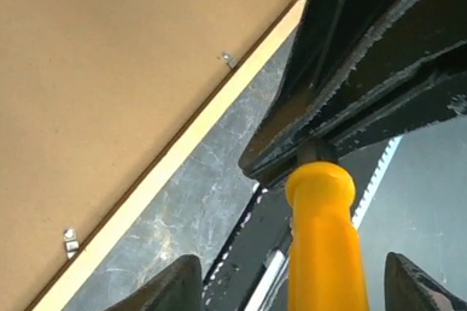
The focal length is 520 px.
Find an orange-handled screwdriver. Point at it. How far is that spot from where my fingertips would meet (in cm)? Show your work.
Where the fingertips would meet: at (291, 263), depth ~ 14.9 cm
Orange-handled screwdriver: at (327, 305), depth ~ 10.4 cm
Forward = object depth - fingertip depth = 10.4 - 14.9 = -4.5 cm
Right of the fingertips ~ 0.8 cm
Down from the fingertips ~ 0.3 cm
Straight-line distance = sqrt(forward**2 + right**2 + down**2) = sqrt((-4.5)**2 + 0.8**2 + 0.3**2) = 4.6 cm
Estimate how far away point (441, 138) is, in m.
0.68
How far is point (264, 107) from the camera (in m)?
0.49
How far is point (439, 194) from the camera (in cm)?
67.4
